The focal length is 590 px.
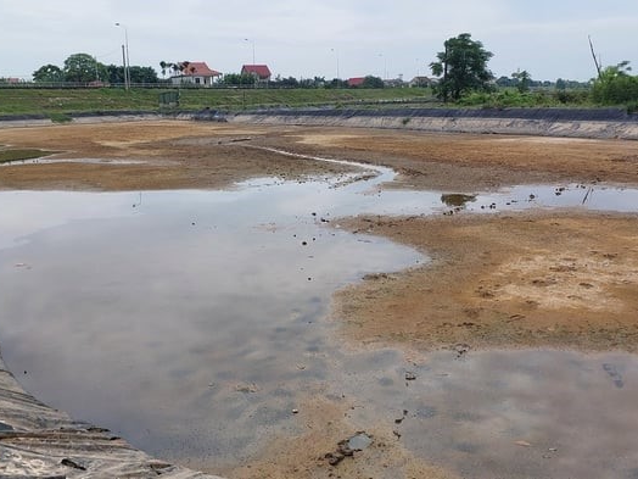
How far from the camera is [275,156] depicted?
32.7m

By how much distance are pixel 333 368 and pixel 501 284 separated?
4.35 metres

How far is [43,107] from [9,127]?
892 cm

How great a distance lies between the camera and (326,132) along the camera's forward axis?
5028cm

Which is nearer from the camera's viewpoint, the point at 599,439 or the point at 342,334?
the point at 599,439

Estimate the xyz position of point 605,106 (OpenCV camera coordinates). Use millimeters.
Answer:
(19974, -9244, 40737)

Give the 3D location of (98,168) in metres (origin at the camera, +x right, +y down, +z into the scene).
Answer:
(-10.43, -3.34, 27.68)

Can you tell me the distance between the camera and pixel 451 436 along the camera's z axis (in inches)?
250

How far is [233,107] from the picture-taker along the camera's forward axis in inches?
2823

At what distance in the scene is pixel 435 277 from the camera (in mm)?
11354

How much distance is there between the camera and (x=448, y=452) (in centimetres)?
609

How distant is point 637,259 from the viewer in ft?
39.9

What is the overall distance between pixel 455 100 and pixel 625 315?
58.2m

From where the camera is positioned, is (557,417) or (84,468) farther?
(557,417)

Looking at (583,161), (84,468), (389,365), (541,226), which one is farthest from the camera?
(583,161)

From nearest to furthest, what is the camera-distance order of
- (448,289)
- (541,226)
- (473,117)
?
1. (448,289)
2. (541,226)
3. (473,117)

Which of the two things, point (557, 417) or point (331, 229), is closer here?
point (557, 417)

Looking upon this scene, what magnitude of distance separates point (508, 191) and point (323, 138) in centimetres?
2510

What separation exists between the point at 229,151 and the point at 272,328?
1065 inches

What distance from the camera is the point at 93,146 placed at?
38.0 meters

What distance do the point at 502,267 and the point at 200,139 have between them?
34.9 metres

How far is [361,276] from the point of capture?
1157 cm

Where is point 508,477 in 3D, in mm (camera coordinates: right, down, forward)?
(1843, 2310, 5695)
